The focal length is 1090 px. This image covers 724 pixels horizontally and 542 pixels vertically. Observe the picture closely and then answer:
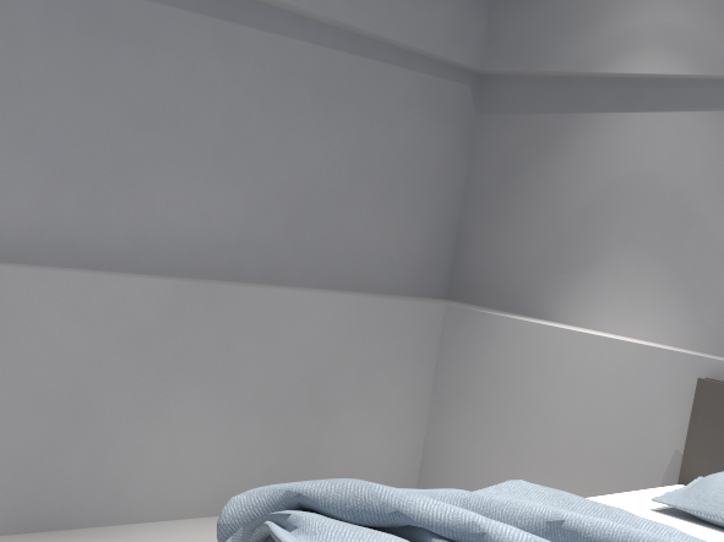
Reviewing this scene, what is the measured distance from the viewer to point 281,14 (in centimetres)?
429

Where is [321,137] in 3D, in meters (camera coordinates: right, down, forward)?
(-0.17, -0.56, 4.54)

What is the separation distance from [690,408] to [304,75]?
6.63 ft

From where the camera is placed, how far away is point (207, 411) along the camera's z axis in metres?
4.12

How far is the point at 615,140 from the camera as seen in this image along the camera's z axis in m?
4.69

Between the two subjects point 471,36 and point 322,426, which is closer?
point 322,426

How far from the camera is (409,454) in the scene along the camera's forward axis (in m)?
4.90

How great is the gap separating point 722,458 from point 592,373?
65cm

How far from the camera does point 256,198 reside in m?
4.34

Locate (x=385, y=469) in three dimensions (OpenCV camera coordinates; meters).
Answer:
(0.10, 0.88, 4.81)

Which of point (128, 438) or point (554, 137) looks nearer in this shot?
point (128, 438)

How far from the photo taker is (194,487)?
4.12 m

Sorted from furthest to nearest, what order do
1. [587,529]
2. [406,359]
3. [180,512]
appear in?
[406,359], [180,512], [587,529]

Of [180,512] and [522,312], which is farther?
[522,312]

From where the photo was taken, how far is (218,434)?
164 inches

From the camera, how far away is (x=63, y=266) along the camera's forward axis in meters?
3.77

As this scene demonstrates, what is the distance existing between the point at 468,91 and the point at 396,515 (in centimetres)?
299

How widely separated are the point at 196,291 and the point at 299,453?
2.89ft

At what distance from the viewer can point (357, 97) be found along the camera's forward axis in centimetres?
466

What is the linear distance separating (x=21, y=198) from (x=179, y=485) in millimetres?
1224

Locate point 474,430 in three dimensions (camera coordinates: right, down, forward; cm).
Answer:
(50, 70, 479)

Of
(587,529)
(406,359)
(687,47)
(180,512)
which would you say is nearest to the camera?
(587,529)

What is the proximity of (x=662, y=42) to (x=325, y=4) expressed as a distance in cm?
140
